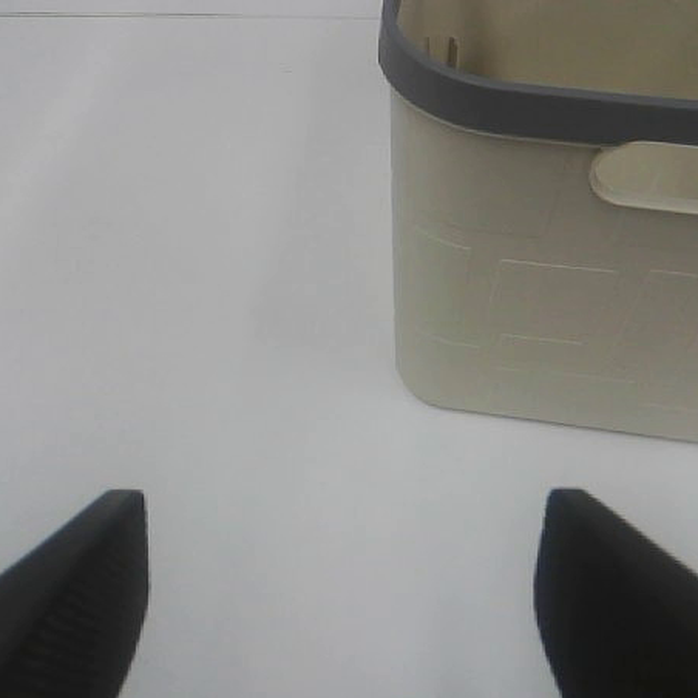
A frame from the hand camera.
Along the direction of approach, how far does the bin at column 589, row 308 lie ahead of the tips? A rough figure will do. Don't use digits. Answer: Eight inches
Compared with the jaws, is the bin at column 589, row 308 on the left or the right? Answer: Right
